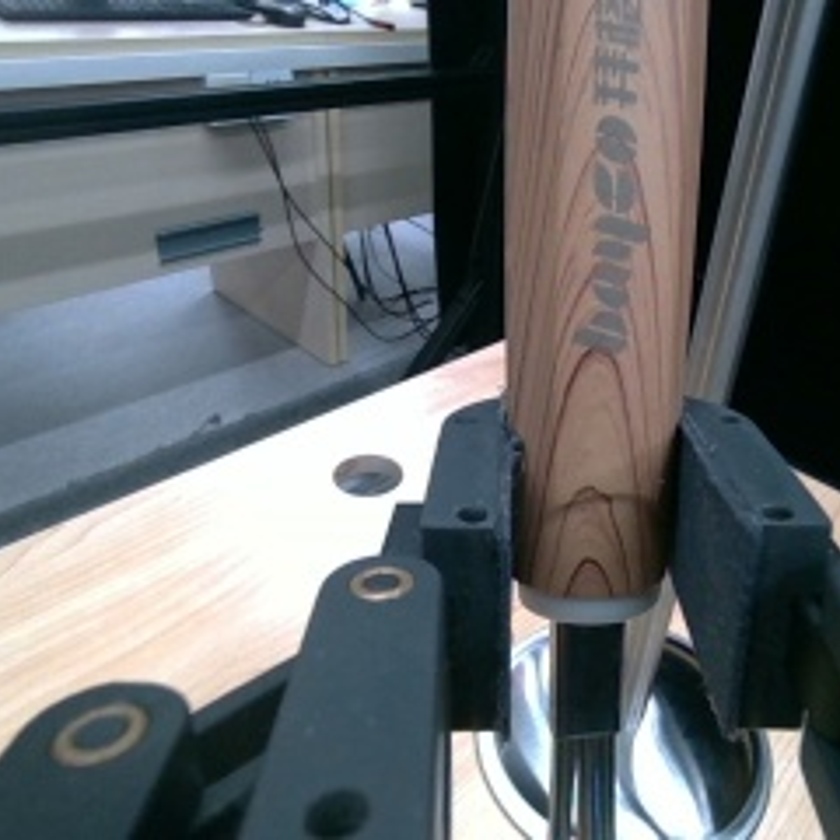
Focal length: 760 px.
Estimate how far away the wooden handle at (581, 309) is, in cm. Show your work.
True size ≈ 2.2 cm
Endpoints: (508, 308), (686, 312)
Size in the image = √((686 - 508)² + (312 - 308)²) = 178 px
Distance = focal length × true size / size in the image = 760 × 2.2 / 178 = 9.4 cm
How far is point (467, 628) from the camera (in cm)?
7.7
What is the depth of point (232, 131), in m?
1.384
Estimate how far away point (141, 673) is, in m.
0.392
